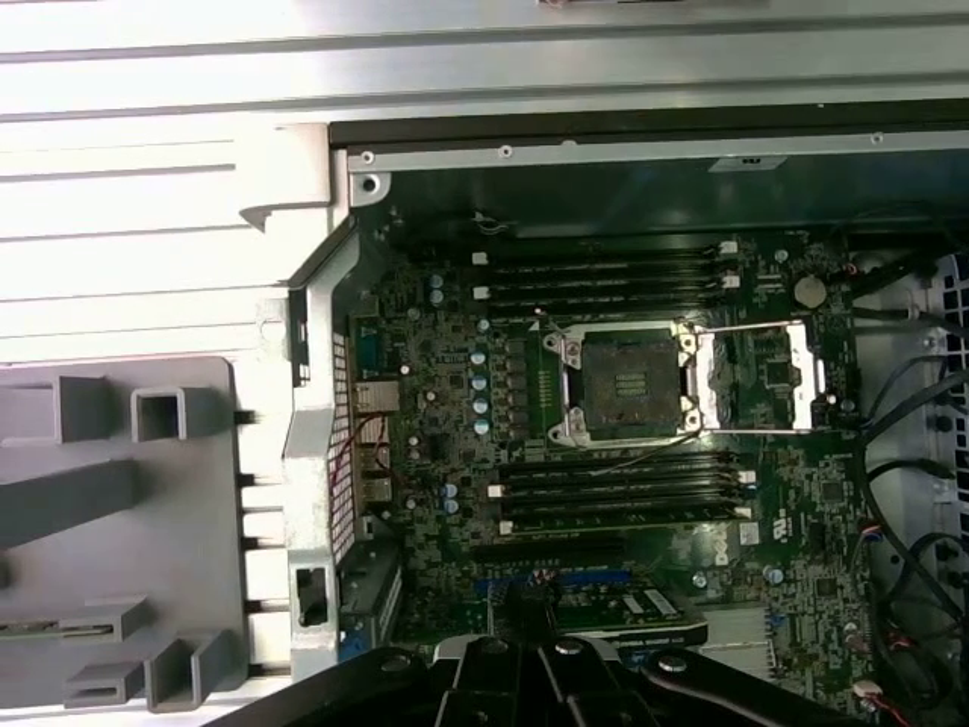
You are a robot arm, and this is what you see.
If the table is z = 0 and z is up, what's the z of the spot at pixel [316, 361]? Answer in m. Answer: ~0.154 metres
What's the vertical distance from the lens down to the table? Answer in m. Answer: ~0.380 metres
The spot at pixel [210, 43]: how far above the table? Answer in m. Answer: ~0.000 metres
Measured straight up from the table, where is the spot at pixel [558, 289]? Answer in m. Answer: ~0.019 metres
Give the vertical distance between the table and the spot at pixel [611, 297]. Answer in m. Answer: ~0.018 metres
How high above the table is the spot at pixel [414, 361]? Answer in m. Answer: ~0.019 metres
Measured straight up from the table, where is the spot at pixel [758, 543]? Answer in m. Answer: ~0.015 metres
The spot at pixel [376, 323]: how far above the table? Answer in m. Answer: ~0.022 metres
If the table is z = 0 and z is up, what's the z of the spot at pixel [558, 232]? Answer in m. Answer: ~0.020 metres
